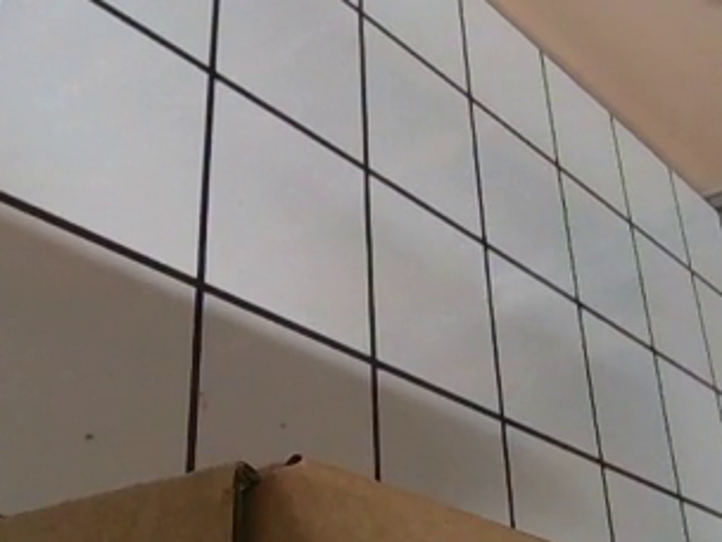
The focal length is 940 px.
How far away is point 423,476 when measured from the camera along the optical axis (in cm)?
41.3

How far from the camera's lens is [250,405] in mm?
344

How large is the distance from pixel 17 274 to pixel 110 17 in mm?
123

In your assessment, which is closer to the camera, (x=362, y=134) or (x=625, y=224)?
(x=362, y=134)

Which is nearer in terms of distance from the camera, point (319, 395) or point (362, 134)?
point (319, 395)

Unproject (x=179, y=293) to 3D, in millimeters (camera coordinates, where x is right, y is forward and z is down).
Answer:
(-66, 334, 8)

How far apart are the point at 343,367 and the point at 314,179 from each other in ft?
0.28

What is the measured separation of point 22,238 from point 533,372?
31.2 centimetres

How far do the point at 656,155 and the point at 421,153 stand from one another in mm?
388

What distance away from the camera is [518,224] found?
568 mm

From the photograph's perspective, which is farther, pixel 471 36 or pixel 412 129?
pixel 471 36

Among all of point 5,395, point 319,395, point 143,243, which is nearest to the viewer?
point 5,395

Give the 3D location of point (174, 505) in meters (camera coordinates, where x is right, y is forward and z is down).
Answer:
(-0.024, 0.118, 0.030)

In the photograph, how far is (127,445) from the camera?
29.3 centimetres

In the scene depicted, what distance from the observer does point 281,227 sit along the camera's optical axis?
0.39 m

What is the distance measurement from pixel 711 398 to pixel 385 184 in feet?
1.22

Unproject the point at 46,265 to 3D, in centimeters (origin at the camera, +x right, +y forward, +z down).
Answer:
(-10.1, 29.2, -0.2)

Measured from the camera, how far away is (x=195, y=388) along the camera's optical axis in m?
0.33

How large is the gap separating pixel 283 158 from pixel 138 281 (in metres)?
0.11

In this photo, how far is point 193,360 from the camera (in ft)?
1.08

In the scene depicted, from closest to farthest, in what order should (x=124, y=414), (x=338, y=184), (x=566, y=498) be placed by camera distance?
1. (x=124, y=414)
2. (x=338, y=184)
3. (x=566, y=498)

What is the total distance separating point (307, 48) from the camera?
453mm

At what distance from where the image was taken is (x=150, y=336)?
1.039ft
